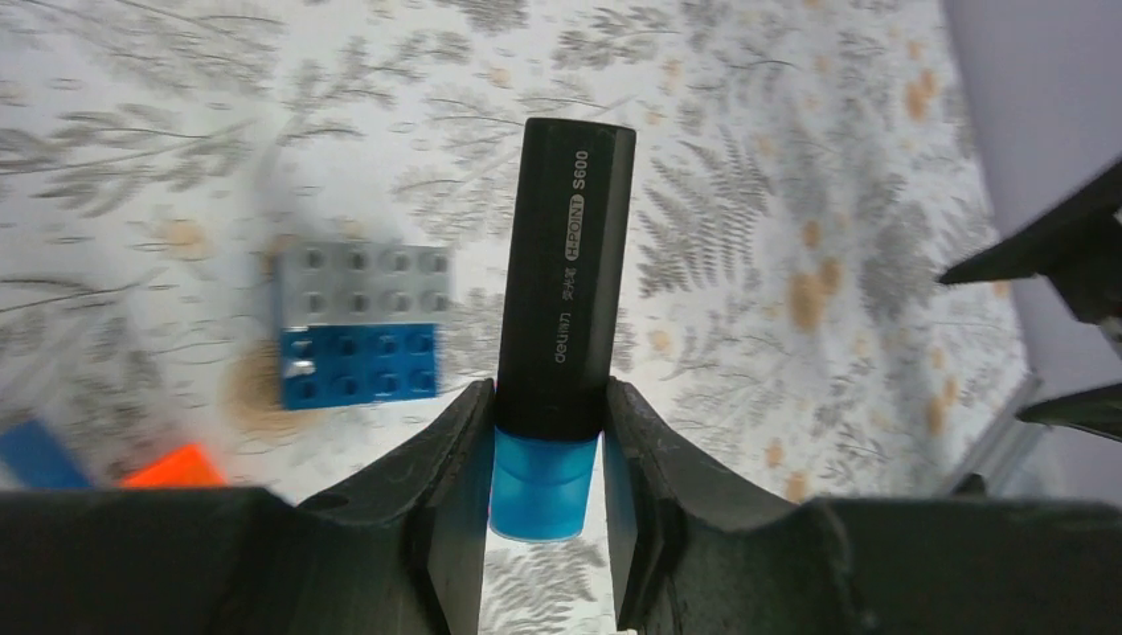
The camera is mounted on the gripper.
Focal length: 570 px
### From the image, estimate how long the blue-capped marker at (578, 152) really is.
about 102 millimeters

